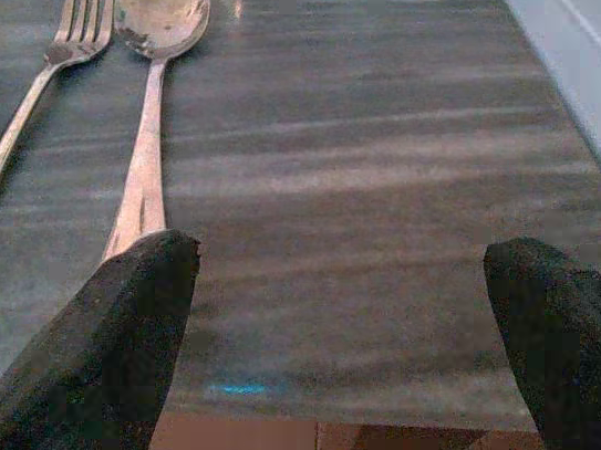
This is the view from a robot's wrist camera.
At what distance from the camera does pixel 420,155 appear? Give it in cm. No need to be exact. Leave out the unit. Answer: 14
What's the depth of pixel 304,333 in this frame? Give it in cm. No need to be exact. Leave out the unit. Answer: 11
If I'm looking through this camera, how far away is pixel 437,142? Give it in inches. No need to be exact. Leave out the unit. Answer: 6
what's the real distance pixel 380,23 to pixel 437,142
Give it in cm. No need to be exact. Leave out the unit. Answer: 8
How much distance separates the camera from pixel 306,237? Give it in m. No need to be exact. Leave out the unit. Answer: 0.12
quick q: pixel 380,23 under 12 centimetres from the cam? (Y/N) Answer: N
